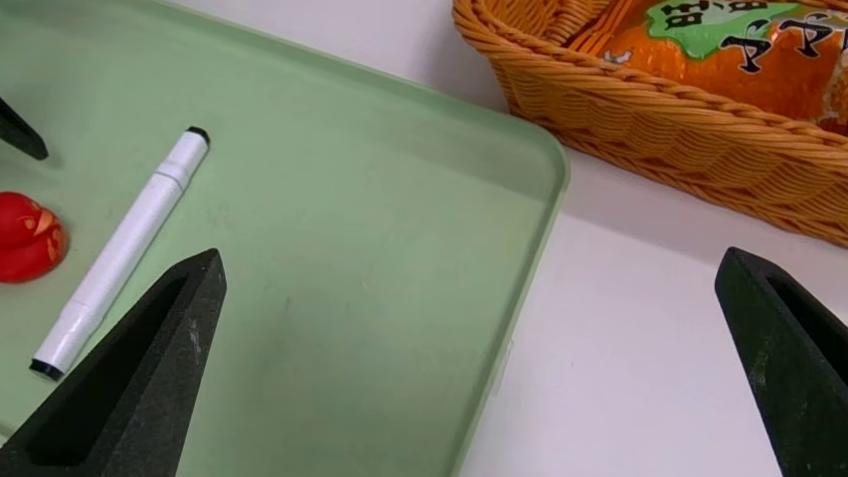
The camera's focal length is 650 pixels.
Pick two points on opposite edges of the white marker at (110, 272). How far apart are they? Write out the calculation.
Real span ~ 15.0 cm
Opposite edges: (43, 375), (203, 130)
Span in pixels = sqrt((203 - 43)**2 + (375 - 130)**2) = 293 px
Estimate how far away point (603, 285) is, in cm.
33.6
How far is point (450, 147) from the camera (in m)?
0.37
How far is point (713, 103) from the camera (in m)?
0.28
